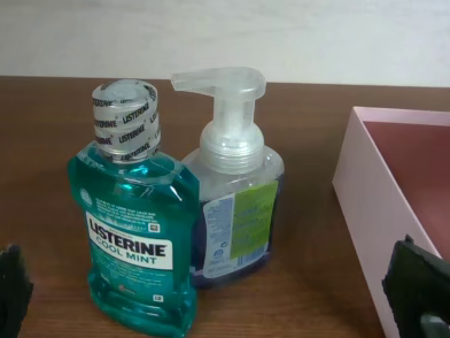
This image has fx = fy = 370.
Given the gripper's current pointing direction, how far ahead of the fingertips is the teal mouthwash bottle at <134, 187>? About 0.084 metres.
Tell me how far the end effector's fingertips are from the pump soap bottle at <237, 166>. About 0.137 metres.
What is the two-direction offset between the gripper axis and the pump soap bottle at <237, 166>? Right by 0.017 metres, down by 0.048 metres.
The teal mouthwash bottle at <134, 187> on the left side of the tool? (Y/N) Y.
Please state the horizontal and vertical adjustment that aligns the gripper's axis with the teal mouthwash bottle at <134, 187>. Left by 0.037 metres, down by 0.035 metres.
